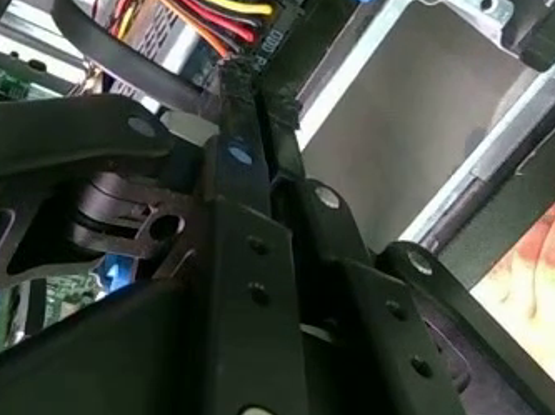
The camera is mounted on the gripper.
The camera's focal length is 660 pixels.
[request] how far away is pixel (364, 55) from the camera in this shot
(1) 0.166m (2) 0.052m (3) 0.093m (4) 0.029m
[reply] (1)
[request] I need to know which of pixel (427, 217) and pixel (45, 414) is farther from the camera.
(1) pixel (427, 217) (2) pixel (45, 414)
[reply] (1)
[request] Quick one: pixel (485, 90) nearer the lens than pixel (130, 159)?
(1) Yes (2) No
[reply] (2)
[request] Can you tell how far pixel (490, 79) is from the camera?
(1) 0.207m (2) 0.929m (3) 0.563m (4) 0.341m
[reply] (1)
